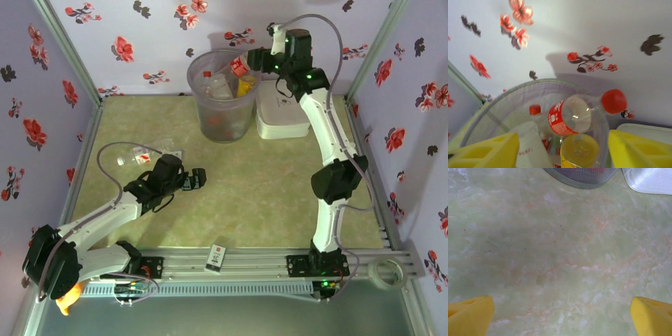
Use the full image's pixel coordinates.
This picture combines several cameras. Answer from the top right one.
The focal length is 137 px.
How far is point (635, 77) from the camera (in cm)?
30.8
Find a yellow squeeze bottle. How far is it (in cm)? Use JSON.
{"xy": [580, 149], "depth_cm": 22.0}
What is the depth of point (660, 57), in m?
0.26
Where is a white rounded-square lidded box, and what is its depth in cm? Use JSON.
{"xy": [644, 129], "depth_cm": 37.0}
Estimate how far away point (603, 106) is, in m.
0.17
